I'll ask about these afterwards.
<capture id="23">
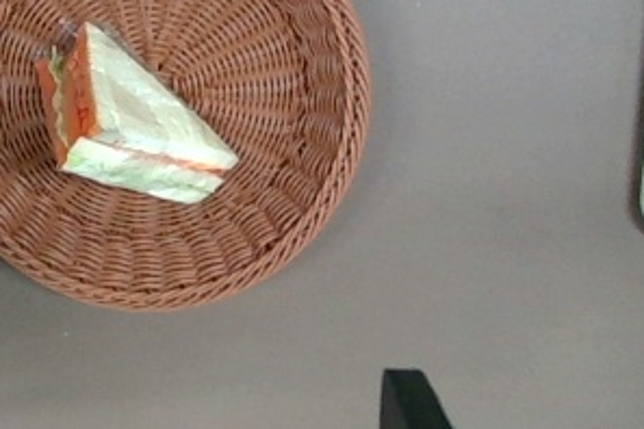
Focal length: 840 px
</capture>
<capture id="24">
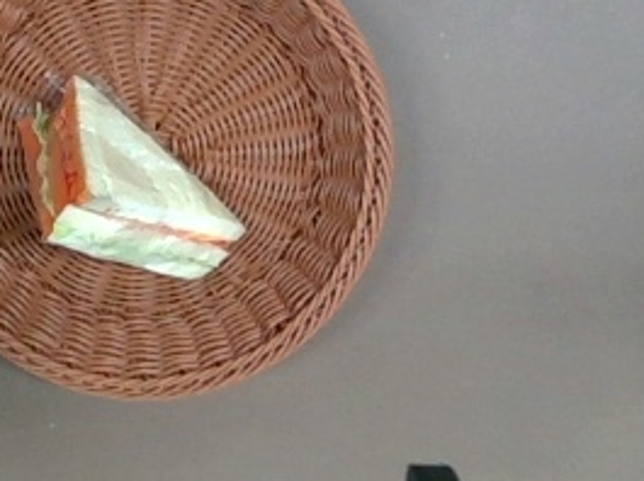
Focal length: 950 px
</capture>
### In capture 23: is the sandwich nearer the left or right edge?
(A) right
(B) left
(B) left

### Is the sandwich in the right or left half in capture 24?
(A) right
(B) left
(B) left

